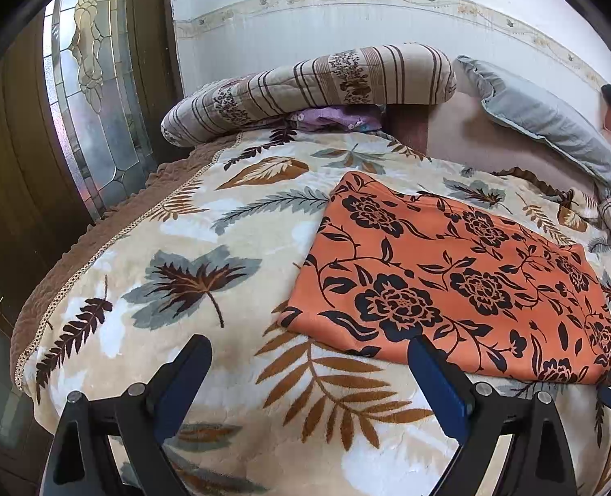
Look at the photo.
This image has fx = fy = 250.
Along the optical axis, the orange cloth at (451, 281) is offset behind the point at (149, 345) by 3.0 cm.
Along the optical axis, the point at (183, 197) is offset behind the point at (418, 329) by 24.7 cm.
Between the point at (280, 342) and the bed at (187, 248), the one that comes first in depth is the point at (280, 342).
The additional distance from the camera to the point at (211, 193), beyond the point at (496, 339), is 26.6 cm.
